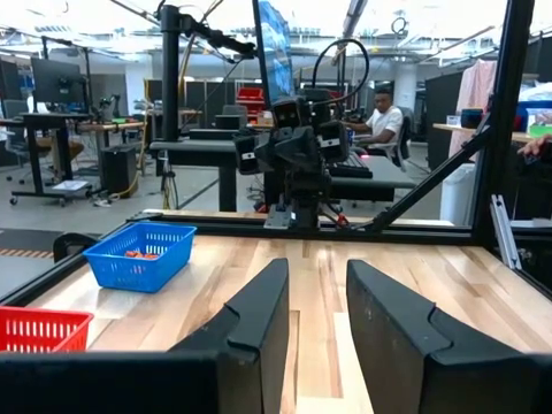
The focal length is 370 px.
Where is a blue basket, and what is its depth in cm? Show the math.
Position in the image: (122, 271)
Edges: (85, 251), (186, 261)
Size in the image = √((186 − 85)² + (261 − 251)²) = 101 px
Physical size ≈ 14.6 cm
Distance = focal length × physical size / size in the image = 370 × 14.6 / 101 = 53.5 cm
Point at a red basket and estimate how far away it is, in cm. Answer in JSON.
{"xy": [17, 329], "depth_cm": 36.7}
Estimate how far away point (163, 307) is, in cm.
49.3
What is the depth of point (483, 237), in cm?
73.1
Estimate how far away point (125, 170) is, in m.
4.157
